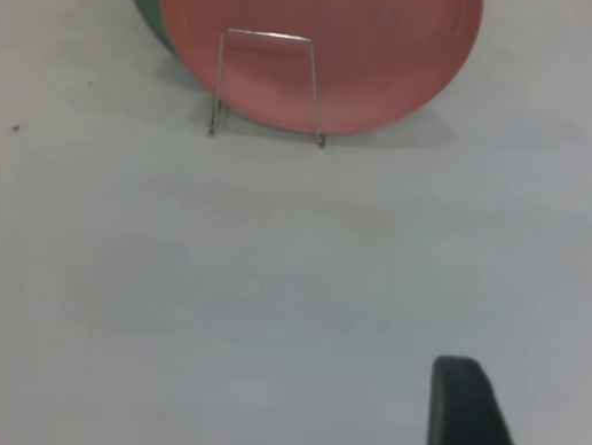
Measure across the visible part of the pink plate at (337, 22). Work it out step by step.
Actual size ~ 21.1 cm
Edges: (170, 49), (471, 49)
Size in pixels = 471 - 170 = 301 px
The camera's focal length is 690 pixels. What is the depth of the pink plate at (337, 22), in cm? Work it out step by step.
Distance = focal length * actual size / size in pixels = 690 * 21.1 / 301 = 48.4 cm
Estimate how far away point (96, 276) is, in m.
0.471
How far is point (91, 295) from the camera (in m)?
0.464
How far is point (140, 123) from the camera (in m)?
0.541
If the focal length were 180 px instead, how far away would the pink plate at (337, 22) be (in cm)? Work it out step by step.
Distance = focal length * actual size / size in pixels = 180 * 21.1 / 301 = 12.6 cm
